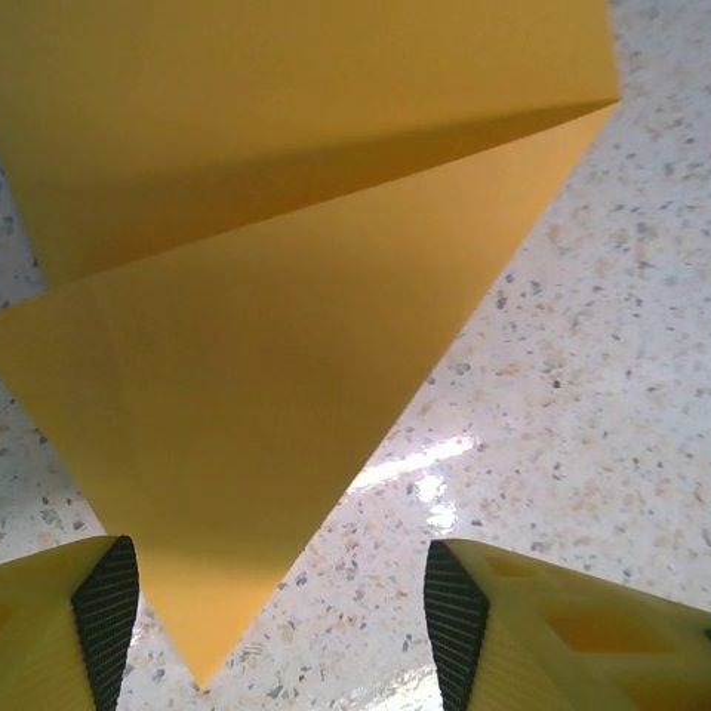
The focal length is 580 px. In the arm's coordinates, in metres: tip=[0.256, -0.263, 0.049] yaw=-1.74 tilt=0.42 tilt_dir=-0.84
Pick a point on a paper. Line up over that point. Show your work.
Paper: at (245, 372)
Spot straight below the gripper: (243, 497)
Error right in the image ≈ 0.002 m
Error up in the image ≈ 0.027 m
Image right, in the arm's axes = (cos(yaw), sin(yaw)) = (cos(-1.74), sin(-1.74)) = (-0.168, -0.986)
Image up, in the arm's axes = (-sin(yaw), cos(yaw)) = (0.986, -0.168)
Move = error right × image right + error up × image up = 0.002 × (-0.168, -0.986) + 0.027 × (0.986, -0.168) = (0.026, -0.007) m
Target = tip + move = (0.256, -0.263) + (0.026, -0.007) = (0.282, -0.270) m
Distance to move = √(0.026² + (-0.007)²) = 0.027 m
Lined up before moving (within 0.02 m)? 0.027 ≥ 0.02, so no
